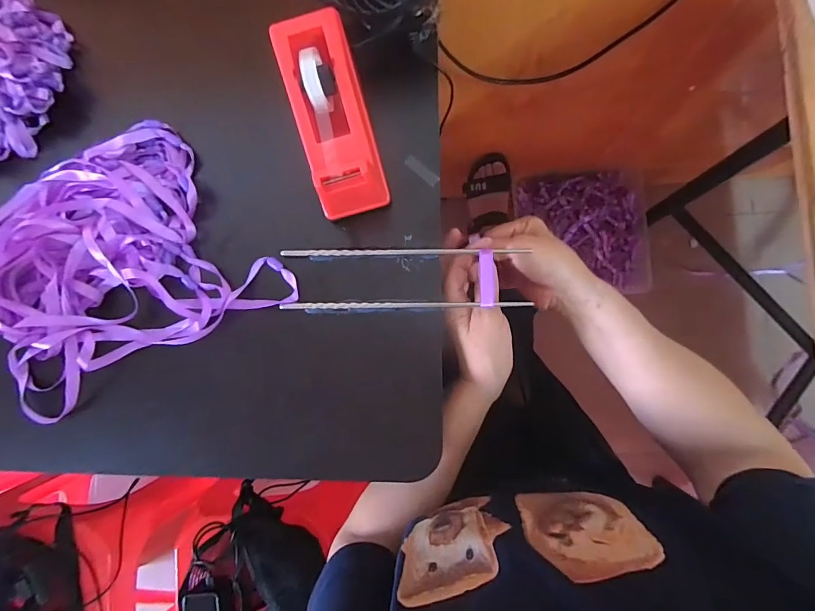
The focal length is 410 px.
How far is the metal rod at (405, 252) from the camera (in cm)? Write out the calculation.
Edges: (278, 254), (529, 252)
Real span ≈ 22.6 cm
Apparent span = √((529 − 278)² + (254 − 252)²) = 251 px
Distance = focal length × real span / apparent span = 410 × 22.6 / 251 = 36.9 cm
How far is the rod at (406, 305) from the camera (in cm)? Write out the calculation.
Edges: (279, 308), (531, 302)
Real span ≈ 22.5 cm
Apparent span = √((531 − 279)² + (308 − 302)²) = 252 px
Distance = focal length × real span / apparent span = 410 × 22.5 / 252 = 36.6 cm
